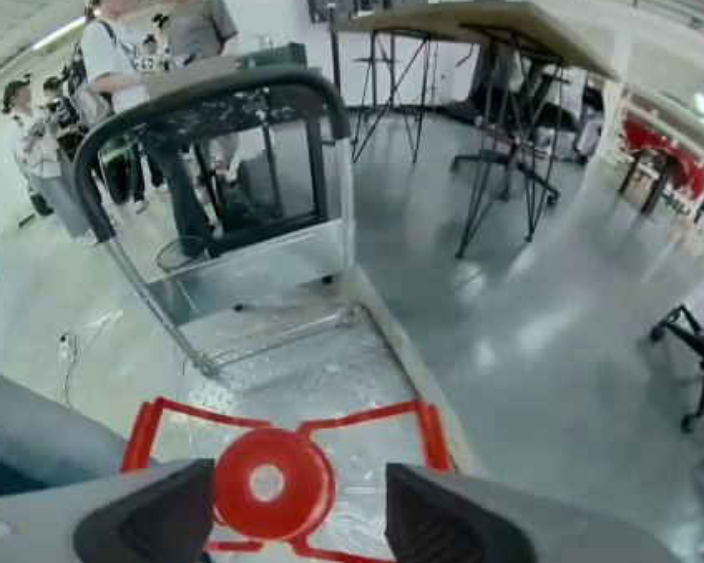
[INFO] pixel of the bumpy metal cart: column 291, row 362
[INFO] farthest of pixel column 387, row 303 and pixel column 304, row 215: pixel column 304, row 215
